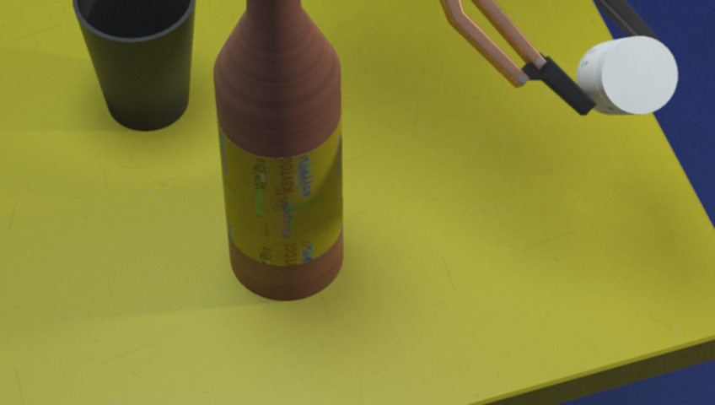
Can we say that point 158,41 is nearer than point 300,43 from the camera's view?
No

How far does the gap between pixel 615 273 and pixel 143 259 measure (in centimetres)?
31.3

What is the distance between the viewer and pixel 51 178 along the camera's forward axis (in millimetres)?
1402

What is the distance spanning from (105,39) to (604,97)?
1.105ft

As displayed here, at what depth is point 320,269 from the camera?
4.349ft

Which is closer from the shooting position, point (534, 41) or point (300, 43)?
point (300, 43)

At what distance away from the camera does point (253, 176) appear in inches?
48.81

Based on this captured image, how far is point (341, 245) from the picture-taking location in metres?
1.34

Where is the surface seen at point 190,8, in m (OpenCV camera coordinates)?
(-0.111, -0.128, 1.352)

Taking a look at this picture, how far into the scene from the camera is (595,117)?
143.4 centimetres

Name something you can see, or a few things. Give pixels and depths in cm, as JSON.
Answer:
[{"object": "bottle", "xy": [628, 76], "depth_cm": 121.1}]

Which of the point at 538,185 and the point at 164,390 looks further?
the point at 538,185

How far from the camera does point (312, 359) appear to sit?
1.31 m

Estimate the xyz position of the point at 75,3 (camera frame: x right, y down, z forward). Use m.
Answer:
(-0.187, -0.131, 1.355)

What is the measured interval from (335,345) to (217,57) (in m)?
0.22

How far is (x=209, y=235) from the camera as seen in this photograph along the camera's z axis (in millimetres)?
1372

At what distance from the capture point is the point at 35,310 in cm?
133.6

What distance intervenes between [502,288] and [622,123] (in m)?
0.17
